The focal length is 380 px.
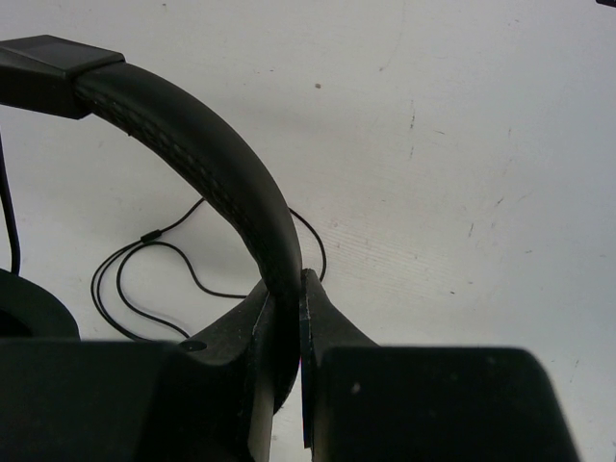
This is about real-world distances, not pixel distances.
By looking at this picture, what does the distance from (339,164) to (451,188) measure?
124mm

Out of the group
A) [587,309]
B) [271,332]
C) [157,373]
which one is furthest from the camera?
[587,309]

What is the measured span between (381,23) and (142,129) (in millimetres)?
422

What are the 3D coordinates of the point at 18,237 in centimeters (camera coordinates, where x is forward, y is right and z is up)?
(41.5, -32.3, -0.1)

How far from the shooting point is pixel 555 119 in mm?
408

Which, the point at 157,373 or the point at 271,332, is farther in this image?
the point at 271,332

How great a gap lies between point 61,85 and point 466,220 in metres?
0.388

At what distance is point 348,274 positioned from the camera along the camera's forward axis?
0.398m

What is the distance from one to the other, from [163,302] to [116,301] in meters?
0.051

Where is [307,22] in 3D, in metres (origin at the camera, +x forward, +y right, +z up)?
(0.431, -0.001, 0.246)

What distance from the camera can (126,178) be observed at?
0.418m

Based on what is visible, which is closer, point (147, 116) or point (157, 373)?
point (157, 373)

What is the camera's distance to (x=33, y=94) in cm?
8.4

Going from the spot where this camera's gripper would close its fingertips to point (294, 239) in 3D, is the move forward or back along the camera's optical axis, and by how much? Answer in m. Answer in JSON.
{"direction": "back", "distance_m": 0.032}

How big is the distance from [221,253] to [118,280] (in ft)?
0.378

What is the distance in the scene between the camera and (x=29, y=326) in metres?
0.172

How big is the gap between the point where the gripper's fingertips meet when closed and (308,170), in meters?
0.277

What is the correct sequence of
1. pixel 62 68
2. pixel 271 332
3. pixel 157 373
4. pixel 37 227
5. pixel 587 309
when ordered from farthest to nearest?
pixel 37 227
pixel 587 309
pixel 271 332
pixel 62 68
pixel 157 373

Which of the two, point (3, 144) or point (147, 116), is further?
point (3, 144)

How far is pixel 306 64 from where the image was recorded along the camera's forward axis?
0.425m

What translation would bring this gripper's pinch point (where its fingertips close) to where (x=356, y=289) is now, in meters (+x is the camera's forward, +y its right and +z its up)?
(0.246, 0.057, -0.038)

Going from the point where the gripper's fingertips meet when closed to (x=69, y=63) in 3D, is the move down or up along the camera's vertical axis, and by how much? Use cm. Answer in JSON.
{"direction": "up", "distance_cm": 5.6}

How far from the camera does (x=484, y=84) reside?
415 mm

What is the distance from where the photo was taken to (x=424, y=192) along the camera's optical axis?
0.404m

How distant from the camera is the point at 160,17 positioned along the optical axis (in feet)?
1.437

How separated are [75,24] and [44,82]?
18.61 inches

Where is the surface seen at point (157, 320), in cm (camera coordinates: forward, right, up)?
(40.0, -16.1, -9.0)
